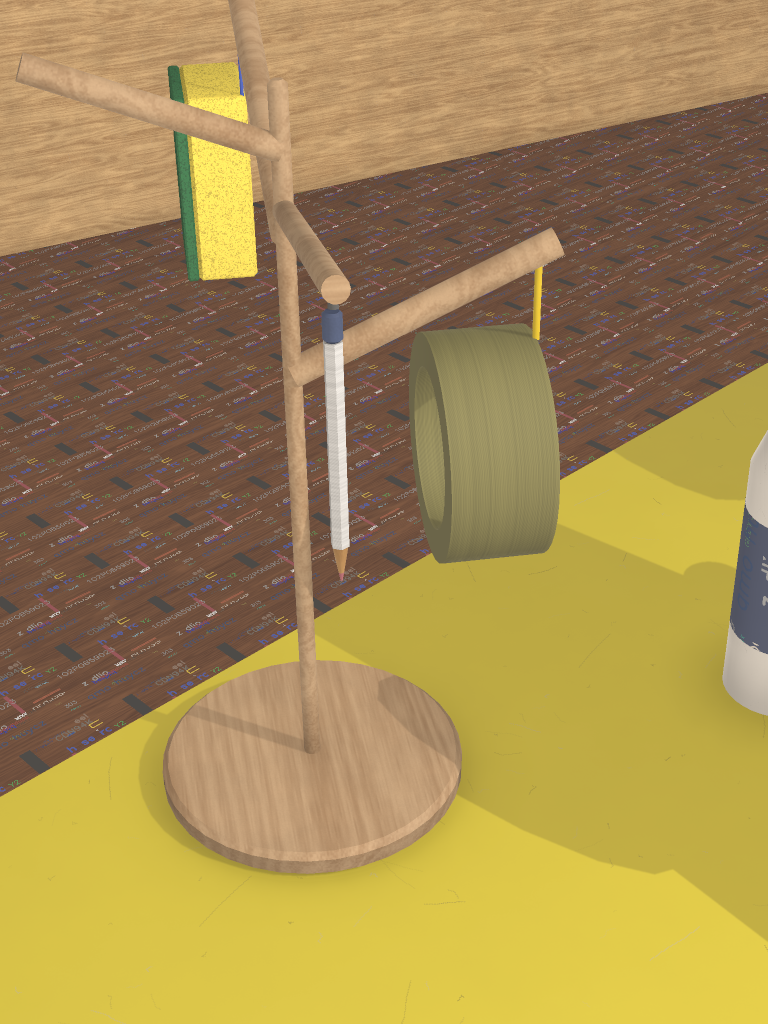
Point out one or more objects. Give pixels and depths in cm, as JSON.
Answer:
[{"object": "pencil", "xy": [336, 434], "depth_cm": 52.5}]

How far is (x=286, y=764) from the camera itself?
30.67 inches

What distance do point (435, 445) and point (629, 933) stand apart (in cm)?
24.6

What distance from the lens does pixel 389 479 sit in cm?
262.4

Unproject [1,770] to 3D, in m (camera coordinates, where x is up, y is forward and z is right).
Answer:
(-0.339, 2.015, -0.502)

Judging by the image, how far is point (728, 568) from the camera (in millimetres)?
945

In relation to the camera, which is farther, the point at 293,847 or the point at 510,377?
the point at 293,847

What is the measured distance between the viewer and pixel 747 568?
0.80 m

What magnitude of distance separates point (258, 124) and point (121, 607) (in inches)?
67.46

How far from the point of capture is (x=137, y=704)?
6.973 feet

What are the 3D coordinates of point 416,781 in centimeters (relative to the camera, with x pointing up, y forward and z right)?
(-13.5, 76.7, 1.6)

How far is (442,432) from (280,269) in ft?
0.33

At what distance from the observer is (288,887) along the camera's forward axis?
0.73 metres

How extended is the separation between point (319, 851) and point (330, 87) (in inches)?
125.84

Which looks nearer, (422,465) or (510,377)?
(510,377)

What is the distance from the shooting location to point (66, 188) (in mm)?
3479

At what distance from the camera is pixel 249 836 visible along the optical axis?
73.6cm

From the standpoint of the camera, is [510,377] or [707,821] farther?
[707,821]
